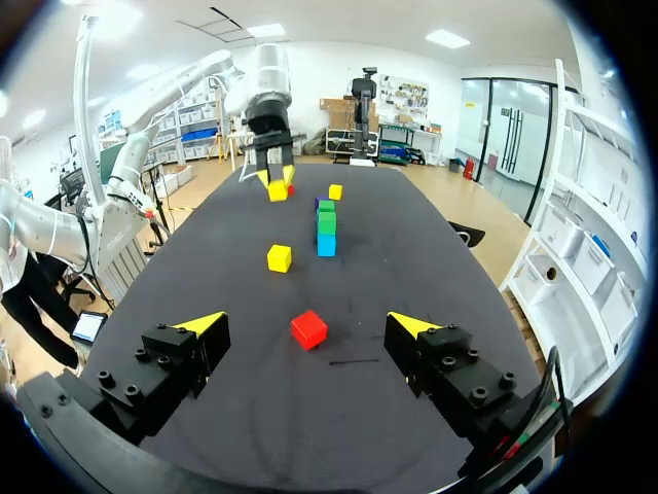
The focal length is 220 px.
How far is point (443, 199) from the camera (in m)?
2.582
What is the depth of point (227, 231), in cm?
44.3
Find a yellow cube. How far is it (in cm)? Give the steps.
Location: (280, 256)
Edge pixels: (279, 245), (279, 272)
Size in the image = 272 − 245 = 27 px
Physical size ≈ 4.3 cm
Depth = focal length × physical size / size in the image = 220 × 4.3 / 27 = 35.0 cm
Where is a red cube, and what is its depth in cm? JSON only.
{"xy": [309, 328], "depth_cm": 22.7}
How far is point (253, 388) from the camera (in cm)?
18.8
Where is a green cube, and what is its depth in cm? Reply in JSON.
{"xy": [325, 216], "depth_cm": 37.8}
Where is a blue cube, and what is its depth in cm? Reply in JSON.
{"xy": [325, 241], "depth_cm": 37.1}
